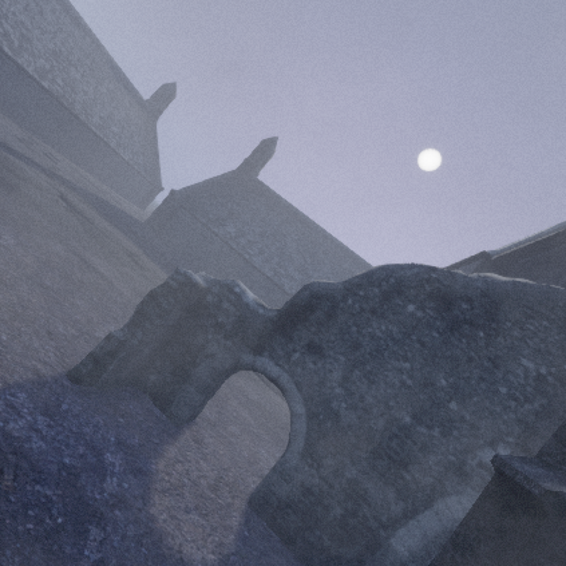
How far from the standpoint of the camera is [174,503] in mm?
4371

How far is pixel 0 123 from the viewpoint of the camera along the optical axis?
18.9 m

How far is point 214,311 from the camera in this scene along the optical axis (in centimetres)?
591

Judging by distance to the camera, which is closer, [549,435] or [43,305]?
[549,435]

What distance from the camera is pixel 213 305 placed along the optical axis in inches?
232

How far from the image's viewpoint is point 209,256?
30360mm

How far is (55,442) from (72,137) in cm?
3175

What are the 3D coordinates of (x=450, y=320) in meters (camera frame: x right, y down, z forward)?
(2.06, 0.42, 5.61)

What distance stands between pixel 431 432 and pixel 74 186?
62.8ft

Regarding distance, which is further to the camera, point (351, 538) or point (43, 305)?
point (43, 305)

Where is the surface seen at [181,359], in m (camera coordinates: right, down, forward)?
(-1.43, 1.01, 5.96)

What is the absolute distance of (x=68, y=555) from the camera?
294 centimetres

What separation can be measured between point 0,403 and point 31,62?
27.7 m

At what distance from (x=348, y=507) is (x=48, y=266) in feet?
19.5

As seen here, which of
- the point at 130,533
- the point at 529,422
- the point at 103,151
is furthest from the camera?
the point at 103,151

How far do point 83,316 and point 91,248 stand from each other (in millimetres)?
5059

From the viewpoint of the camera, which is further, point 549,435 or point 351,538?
point 351,538

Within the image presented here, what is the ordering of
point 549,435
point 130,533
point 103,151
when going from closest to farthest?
point 130,533 < point 549,435 < point 103,151

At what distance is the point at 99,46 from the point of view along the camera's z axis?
33.2 metres

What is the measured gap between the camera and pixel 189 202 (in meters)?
31.3

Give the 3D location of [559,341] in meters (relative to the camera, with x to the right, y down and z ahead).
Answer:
(3.23, 0.64, 5.42)

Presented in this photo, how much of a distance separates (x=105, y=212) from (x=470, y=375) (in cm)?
1833

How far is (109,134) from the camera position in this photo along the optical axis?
109 ft
